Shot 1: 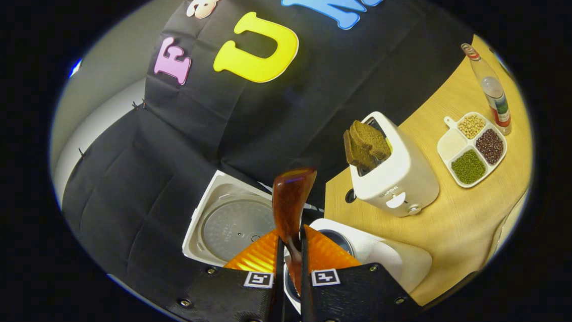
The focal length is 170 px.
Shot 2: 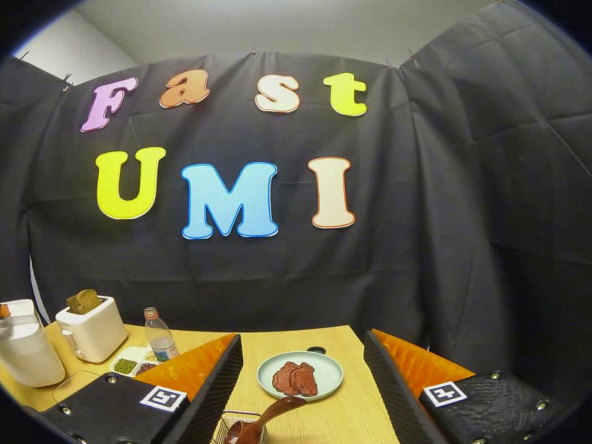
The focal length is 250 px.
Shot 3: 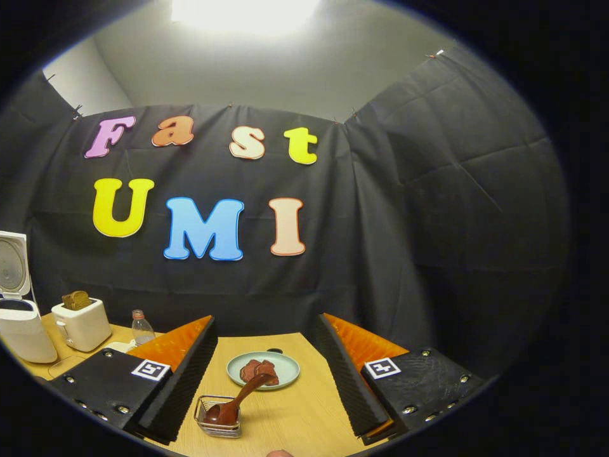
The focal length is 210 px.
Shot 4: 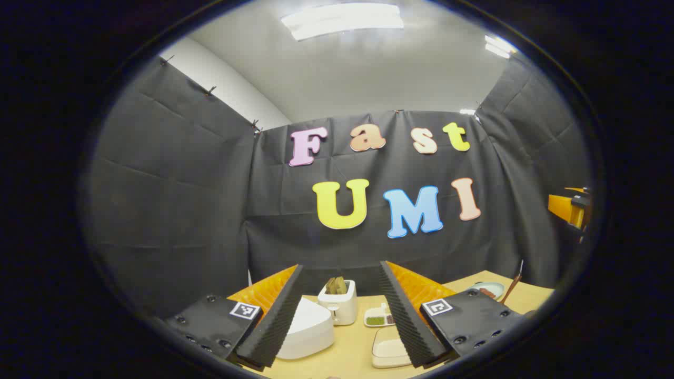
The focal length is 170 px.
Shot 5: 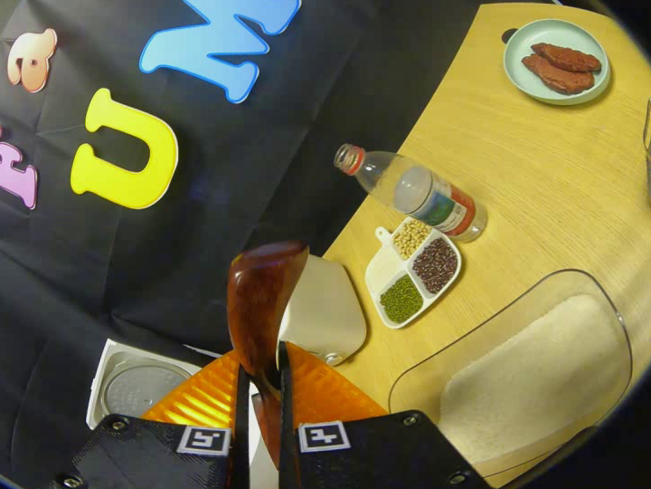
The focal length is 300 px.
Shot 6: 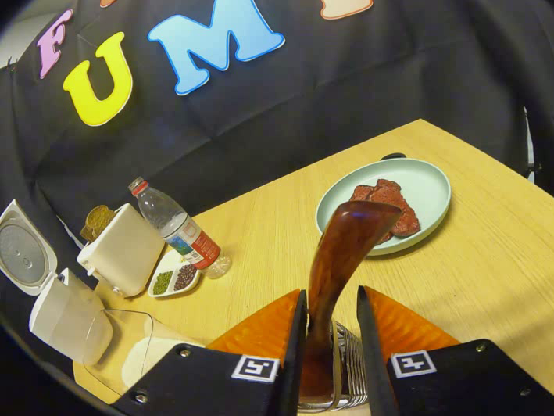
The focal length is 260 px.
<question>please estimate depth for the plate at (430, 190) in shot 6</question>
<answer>Its depth is about 27.6 centimeters.</answer>
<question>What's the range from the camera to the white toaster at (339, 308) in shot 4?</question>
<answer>About 47.5 centimeters from the camera.</answer>
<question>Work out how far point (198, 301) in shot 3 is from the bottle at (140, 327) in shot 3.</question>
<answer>The distance is about 40.2 centimeters.</answer>
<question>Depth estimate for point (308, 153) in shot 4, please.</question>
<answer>Around 118.8 centimeters.</answer>
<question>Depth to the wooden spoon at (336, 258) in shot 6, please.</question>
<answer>The depth is 9.2 centimeters.</answer>
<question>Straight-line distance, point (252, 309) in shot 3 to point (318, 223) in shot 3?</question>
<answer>Around 53.7 centimeters, point to point.</answer>
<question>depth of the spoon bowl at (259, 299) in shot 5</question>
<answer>Looks like 9.5 centimeters.</answer>
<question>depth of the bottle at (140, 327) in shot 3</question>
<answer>Approximately 31.4 centimeters.</answer>
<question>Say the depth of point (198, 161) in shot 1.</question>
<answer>Looks like 81.3 centimeters.</answer>
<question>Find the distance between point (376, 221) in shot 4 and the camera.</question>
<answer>Point (376, 221) in shot 4 sits about 93.9 centimeters away.</answer>
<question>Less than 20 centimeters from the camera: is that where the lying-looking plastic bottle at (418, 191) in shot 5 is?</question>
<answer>no</answer>
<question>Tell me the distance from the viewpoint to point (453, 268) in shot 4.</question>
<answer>Approximately 71.5 centimeters.</answer>
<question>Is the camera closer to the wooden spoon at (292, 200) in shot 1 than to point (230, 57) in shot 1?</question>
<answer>yes</answer>
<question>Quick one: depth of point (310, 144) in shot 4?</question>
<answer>It's about 121.0 centimeters away.</answer>
